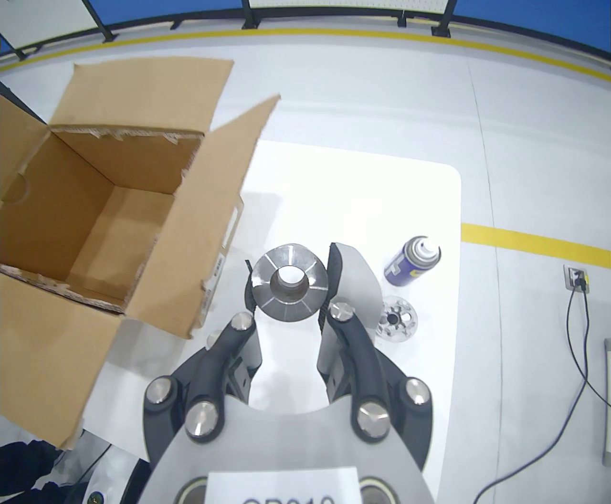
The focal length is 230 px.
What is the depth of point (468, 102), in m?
1.334
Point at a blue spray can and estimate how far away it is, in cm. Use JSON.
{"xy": [412, 262], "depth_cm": 27.9}
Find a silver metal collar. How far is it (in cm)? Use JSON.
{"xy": [289, 267], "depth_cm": 11.1}
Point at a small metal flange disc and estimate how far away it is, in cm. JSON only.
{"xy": [396, 319], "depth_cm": 29.9}
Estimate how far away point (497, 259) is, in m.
0.963
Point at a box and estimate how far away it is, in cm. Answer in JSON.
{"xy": [96, 215], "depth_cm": 45.5}
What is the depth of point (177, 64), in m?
0.319
